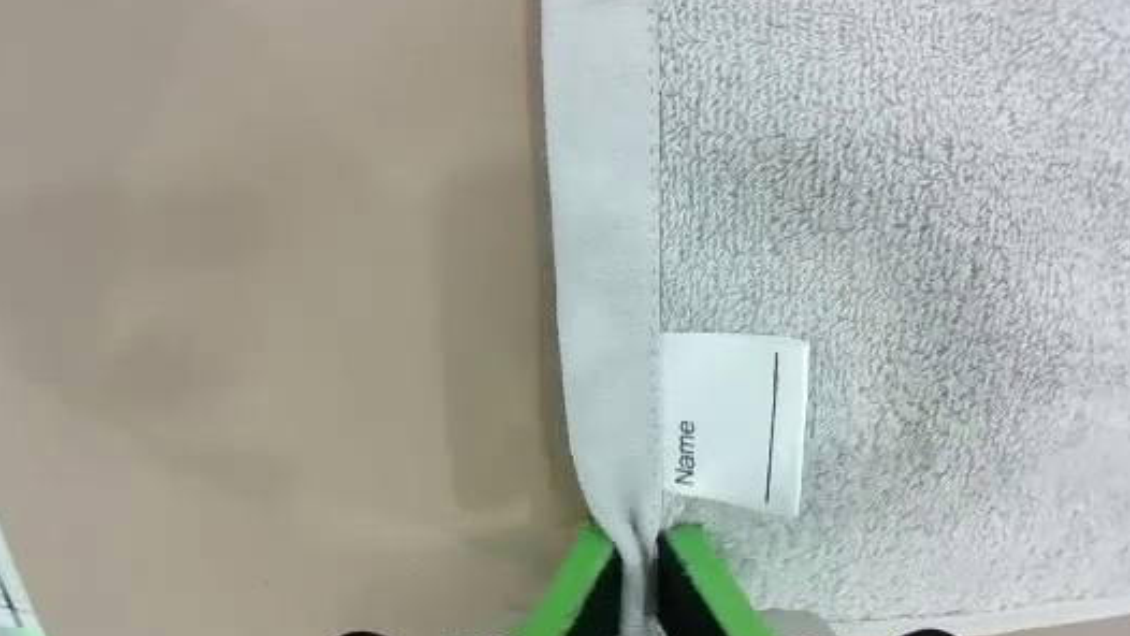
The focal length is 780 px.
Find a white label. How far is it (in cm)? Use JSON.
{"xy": [733, 389], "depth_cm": 13.8}
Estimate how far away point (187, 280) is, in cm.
13.1
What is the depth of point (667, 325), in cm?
13.4
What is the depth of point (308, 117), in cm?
12.1
